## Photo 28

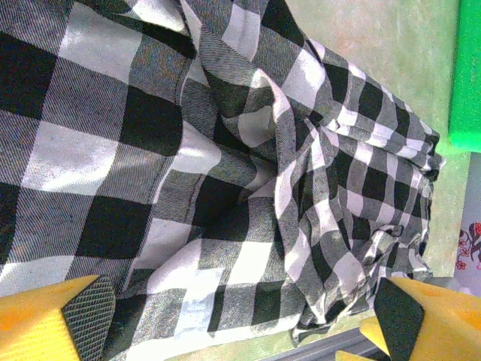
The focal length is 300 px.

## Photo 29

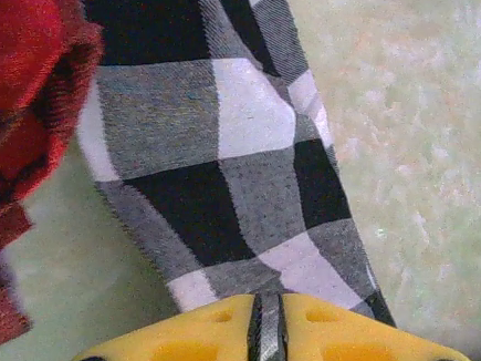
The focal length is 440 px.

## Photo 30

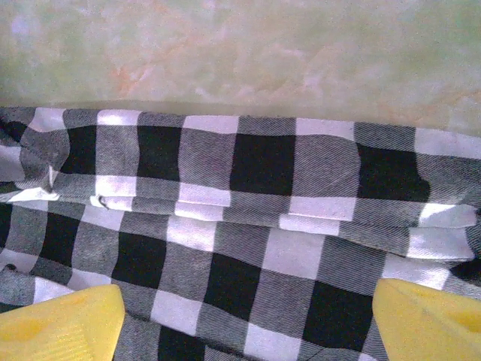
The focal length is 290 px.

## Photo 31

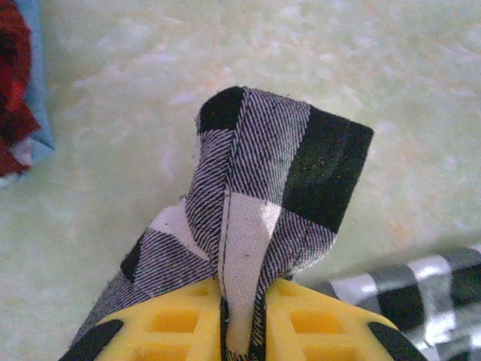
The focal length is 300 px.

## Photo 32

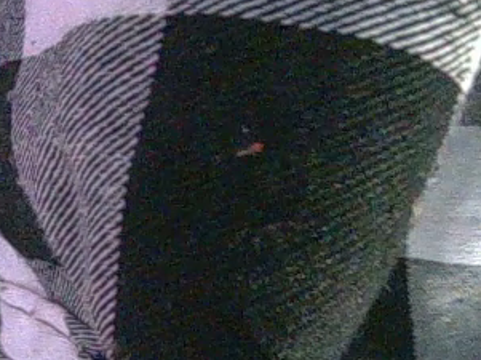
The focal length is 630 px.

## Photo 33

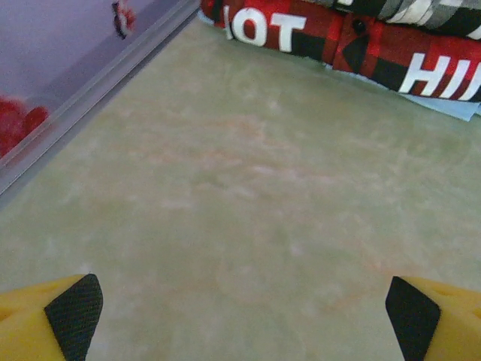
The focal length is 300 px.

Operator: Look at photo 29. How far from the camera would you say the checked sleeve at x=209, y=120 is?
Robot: Around 15.6 cm
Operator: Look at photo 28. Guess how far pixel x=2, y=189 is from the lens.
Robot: Around 14.4 cm
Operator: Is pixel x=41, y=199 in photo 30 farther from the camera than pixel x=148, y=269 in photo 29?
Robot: Yes
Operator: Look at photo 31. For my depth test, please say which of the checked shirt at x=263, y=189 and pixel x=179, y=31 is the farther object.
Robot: Pixel x=179, y=31
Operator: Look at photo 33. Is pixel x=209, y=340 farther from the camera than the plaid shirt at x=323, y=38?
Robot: No
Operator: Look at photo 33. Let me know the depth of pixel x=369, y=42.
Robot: Around 24.2 cm
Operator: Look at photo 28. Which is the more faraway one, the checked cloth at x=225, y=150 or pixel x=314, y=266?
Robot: Pixel x=314, y=266
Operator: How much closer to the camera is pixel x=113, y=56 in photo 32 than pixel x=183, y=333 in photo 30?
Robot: 15.5 cm
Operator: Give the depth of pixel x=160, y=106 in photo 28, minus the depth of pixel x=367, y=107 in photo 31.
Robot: -6.7 cm
